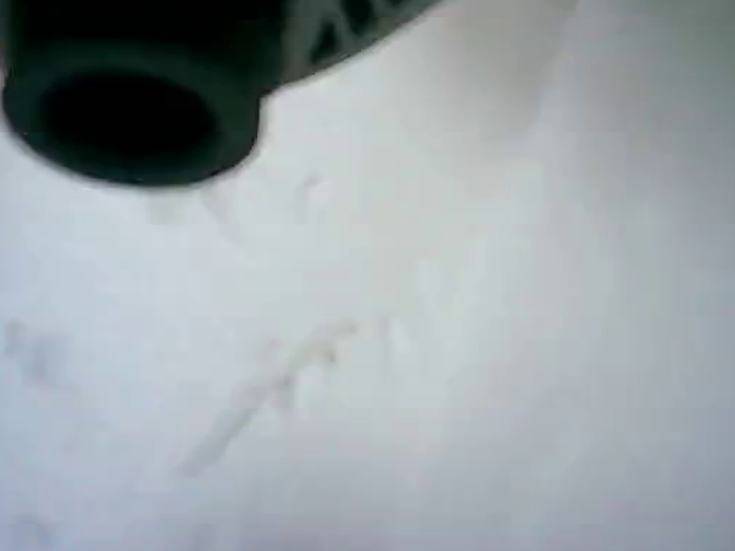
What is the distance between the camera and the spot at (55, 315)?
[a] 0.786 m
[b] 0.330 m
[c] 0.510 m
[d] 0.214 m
d
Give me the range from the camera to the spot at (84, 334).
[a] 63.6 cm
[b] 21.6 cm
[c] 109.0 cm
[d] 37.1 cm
b
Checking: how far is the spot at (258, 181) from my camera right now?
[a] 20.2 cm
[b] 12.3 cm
a
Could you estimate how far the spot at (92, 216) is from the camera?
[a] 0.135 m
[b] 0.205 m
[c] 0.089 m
b
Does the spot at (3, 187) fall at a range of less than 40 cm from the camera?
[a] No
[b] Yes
b
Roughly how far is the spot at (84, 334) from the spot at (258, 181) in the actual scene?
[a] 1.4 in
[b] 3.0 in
b
